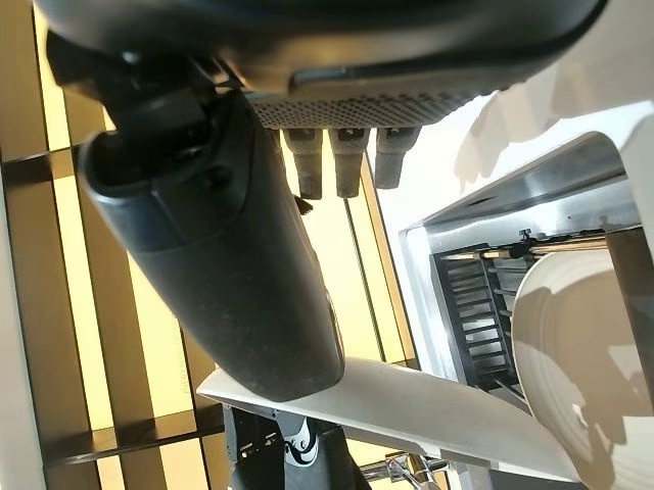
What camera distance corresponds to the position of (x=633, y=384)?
240mm

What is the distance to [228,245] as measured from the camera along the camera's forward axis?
55 millimetres

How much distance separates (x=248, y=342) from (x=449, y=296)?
0.48 m

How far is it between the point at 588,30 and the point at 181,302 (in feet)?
0.27

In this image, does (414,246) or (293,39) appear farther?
(414,246)

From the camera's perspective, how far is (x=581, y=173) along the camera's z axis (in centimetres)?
18.3

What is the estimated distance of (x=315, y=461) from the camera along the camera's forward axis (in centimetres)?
19.5

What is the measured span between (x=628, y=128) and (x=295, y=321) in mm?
154

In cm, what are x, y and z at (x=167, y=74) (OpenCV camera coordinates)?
(-2.3, -2.6, 4.5)

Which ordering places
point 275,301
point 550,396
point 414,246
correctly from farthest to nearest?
point 414,246 → point 550,396 → point 275,301

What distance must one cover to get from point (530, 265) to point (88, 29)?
0.42 m

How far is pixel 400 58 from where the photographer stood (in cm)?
4.7

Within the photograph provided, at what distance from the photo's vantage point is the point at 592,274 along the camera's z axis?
0.26 m

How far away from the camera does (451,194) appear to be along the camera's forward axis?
29.7 centimetres

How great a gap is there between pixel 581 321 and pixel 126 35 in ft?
1.21

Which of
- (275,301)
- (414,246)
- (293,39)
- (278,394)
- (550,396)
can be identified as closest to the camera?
(293,39)

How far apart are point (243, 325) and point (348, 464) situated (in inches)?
7.13

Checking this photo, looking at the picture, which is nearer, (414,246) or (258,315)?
(258,315)

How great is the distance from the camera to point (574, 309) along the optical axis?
0.29m

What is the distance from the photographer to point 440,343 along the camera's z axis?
51.5 centimetres

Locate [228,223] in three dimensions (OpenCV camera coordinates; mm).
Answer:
(-17, -6, 53)

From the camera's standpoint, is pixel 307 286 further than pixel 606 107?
No

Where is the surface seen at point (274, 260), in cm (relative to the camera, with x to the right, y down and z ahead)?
(-1.1, 0.1, 6.3)
